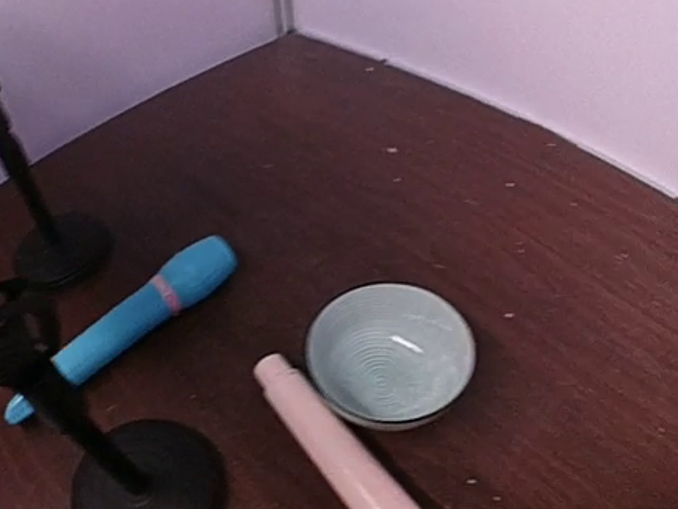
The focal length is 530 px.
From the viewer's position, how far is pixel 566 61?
1.918ft

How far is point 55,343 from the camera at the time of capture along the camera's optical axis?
7.84 inches

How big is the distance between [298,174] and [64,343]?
0.977ft

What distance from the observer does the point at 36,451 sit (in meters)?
0.348

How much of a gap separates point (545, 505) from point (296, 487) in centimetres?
17.1

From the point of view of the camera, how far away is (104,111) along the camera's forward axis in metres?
0.738

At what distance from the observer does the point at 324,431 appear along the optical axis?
33.1 cm

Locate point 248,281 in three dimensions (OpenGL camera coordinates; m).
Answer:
(-0.080, -0.023, -0.466)

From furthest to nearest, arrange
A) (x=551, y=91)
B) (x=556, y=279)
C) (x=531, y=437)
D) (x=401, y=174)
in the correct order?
(x=551, y=91) > (x=401, y=174) > (x=556, y=279) > (x=531, y=437)

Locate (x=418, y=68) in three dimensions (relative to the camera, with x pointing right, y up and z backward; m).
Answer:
(0.121, 0.280, -0.761)

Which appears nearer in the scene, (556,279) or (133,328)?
(133,328)

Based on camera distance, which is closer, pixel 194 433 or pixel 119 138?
pixel 194 433

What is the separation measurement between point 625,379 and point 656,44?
0.370 metres

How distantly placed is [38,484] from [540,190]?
550mm

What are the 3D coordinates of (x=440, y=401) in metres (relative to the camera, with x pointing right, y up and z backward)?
(0.065, -0.092, -0.322)

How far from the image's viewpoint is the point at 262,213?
52.9cm

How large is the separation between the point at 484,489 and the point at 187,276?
282 millimetres

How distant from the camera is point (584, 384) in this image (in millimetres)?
379

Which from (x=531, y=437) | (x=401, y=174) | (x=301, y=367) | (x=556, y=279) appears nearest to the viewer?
(x=531, y=437)

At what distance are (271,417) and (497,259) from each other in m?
0.248

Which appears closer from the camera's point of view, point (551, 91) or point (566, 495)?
point (566, 495)

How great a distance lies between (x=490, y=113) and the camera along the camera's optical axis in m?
0.655

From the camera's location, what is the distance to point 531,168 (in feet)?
1.876
